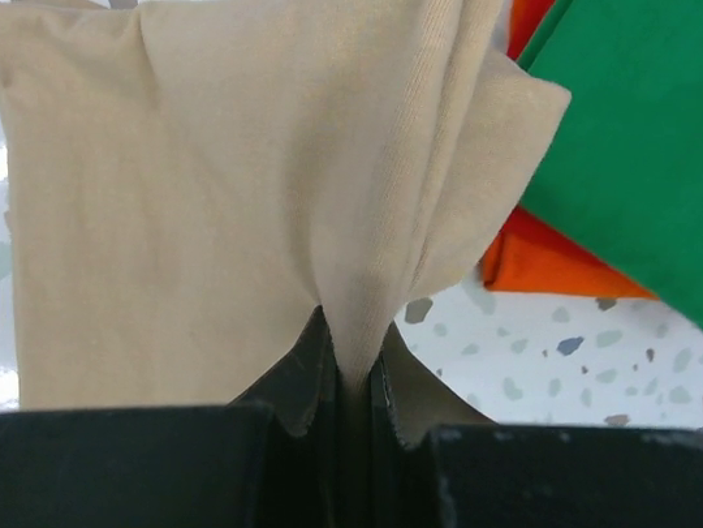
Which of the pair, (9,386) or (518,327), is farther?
(518,327)

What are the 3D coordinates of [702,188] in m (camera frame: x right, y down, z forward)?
(0.163, -0.035, 0.233)

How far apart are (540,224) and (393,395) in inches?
8.35

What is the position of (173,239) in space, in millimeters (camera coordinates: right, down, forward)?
(-79, -11, 227)

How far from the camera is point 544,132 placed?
0.464ft

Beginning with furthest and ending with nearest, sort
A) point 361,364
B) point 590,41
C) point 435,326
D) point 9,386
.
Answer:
point 435,326
point 9,386
point 590,41
point 361,364

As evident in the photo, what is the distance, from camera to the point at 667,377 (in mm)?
354

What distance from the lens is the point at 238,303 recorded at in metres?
0.214

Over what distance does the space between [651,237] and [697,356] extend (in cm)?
18.3

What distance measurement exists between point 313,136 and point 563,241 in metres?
0.188

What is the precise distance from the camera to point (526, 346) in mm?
315

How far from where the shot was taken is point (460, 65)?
0.363ft

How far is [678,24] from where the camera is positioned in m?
0.219

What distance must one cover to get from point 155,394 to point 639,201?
0.238 metres

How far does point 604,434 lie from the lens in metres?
0.032

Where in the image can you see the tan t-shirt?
[232,181]

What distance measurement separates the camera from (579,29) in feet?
0.706

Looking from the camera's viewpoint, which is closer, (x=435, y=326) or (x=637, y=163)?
(x=637, y=163)
